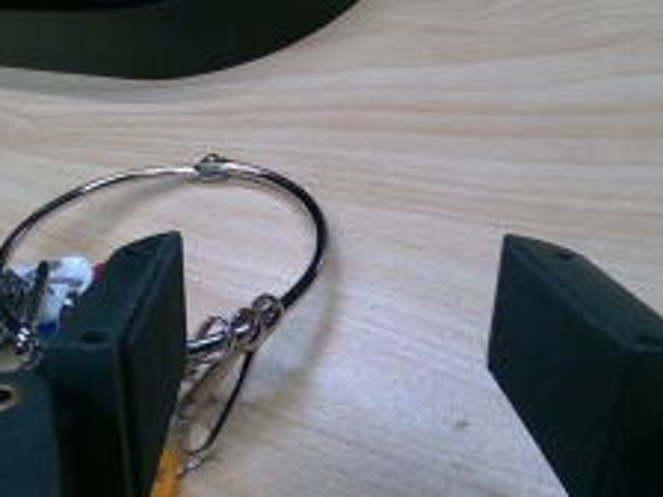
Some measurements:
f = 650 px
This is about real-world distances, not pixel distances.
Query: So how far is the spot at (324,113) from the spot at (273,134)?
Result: about 18 millimetres
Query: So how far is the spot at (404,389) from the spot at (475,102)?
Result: about 101 millimetres
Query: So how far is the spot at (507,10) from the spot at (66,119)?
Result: about 168 millimetres
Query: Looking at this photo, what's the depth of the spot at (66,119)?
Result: about 244 millimetres
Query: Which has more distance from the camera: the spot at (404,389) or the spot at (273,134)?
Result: the spot at (273,134)
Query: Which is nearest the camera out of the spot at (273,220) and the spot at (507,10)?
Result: the spot at (273,220)
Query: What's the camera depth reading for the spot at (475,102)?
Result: about 202 millimetres
